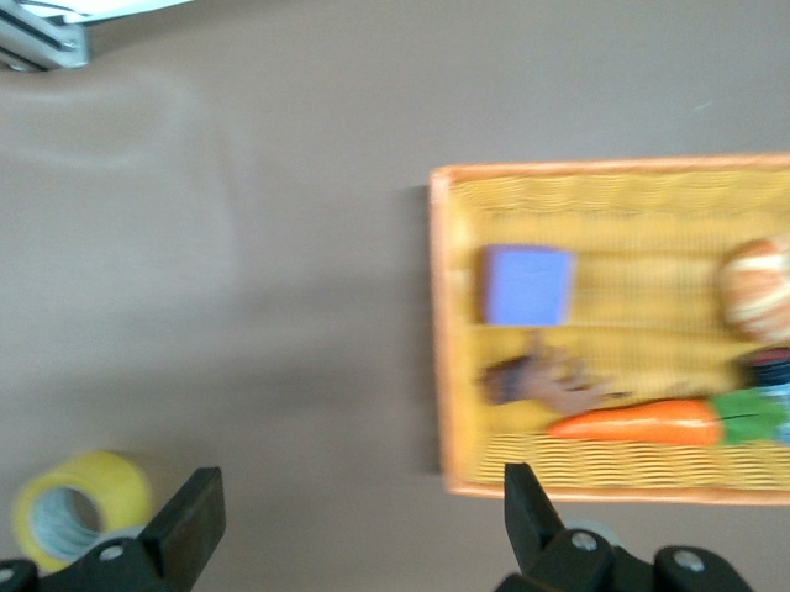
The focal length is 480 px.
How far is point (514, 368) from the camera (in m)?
0.437
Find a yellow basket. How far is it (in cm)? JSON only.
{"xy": [648, 227], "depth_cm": 44.0}
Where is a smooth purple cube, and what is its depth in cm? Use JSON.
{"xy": [527, 276], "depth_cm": 39.0}
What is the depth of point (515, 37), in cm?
43.9
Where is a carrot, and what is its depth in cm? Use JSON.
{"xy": [684, 422], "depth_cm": 42.3}
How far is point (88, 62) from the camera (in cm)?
47.5
